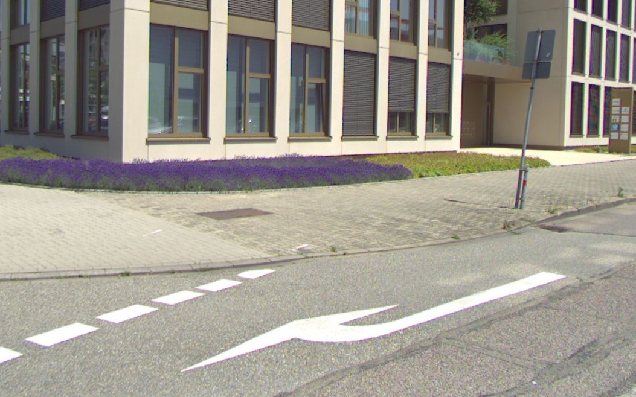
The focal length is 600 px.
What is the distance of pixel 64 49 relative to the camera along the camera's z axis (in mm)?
16500

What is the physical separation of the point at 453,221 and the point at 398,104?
44.6 feet

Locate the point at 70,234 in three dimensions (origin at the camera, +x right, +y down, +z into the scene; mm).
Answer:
(-3381, 500, 7897)

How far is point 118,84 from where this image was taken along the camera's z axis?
1468cm

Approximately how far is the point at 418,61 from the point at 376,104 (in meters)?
3.17

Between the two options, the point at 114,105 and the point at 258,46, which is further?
the point at 258,46

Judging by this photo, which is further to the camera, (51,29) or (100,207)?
(51,29)

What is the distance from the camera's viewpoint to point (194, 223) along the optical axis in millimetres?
8949

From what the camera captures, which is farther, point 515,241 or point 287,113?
point 287,113

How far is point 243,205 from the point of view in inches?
425

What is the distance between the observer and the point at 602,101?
40336mm

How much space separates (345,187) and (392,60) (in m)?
10.4

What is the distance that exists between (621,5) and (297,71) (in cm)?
3041

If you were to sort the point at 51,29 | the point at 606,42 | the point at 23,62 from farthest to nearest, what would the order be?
the point at 606,42, the point at 23,62, the point at 51,29

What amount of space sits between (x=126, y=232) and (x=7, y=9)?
51.3ft

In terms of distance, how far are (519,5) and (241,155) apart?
86.2ft

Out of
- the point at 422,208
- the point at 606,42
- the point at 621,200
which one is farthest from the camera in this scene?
the point at 606,42

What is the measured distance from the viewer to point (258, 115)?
1889 centimetres

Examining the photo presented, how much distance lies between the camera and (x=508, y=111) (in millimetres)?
38382

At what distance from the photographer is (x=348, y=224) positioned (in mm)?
9822

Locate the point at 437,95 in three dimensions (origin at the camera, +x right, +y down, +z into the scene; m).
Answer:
(4.92, -4.19, 26.00)

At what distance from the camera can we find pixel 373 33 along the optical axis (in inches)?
892

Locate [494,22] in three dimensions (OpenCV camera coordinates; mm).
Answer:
(10792, -10529, 38433)
